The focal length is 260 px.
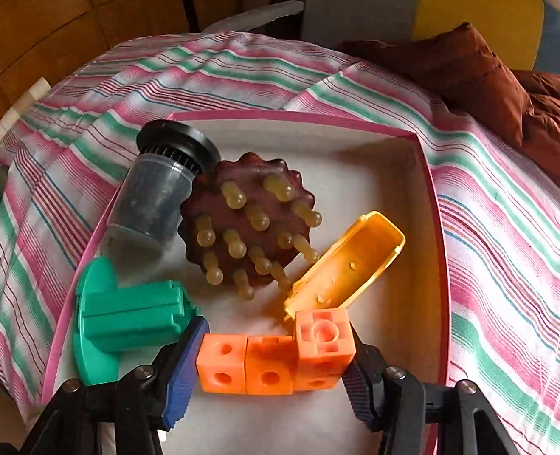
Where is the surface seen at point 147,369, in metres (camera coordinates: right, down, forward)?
(-0.043, 0.045, 0.068)

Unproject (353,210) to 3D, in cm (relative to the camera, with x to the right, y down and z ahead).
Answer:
(4.4, -1.1, 15.3)

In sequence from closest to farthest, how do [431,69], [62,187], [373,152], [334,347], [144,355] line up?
[334,347], [144,355], [373,152], [62,187], [431,69]

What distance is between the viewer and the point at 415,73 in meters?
0.235

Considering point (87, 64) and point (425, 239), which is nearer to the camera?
point (425, 239)

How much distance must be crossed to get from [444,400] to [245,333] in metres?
0.093

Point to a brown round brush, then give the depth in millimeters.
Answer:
(249, 222), 98 millimeters

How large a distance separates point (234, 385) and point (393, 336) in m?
0.079

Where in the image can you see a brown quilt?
(530, 103)

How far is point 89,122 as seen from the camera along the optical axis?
0.842 ft

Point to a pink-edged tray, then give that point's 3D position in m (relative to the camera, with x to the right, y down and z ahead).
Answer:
(436,227), at (0.080, -0.002, 0.116)

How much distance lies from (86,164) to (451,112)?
387 millimetres

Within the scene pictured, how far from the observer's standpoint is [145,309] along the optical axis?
0.304 ft

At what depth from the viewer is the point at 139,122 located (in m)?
0.230

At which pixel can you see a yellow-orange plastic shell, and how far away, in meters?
(347, 269), 0.117 meters

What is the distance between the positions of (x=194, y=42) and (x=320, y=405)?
483 millimetres

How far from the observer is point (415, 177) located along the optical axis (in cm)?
14.5

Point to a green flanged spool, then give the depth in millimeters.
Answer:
(126, 324), 90 millimeters

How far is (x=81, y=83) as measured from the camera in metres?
0.373

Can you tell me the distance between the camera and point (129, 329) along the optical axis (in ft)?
0.295

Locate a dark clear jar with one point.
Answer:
(160,193)

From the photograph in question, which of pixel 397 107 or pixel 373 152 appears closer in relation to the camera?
pixel 373 152

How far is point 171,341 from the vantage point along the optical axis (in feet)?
0.315
